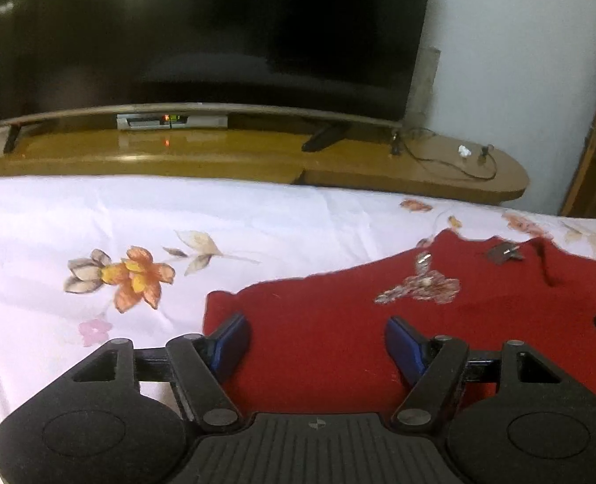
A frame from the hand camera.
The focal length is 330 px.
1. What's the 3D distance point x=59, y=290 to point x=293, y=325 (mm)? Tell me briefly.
Close to 141 mm.
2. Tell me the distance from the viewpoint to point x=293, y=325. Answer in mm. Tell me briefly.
About 163 mm.
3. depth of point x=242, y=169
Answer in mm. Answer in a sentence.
Its depth is about 549 mm.
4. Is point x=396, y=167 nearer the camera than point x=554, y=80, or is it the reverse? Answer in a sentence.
The nearer one is point x=396, y=167.
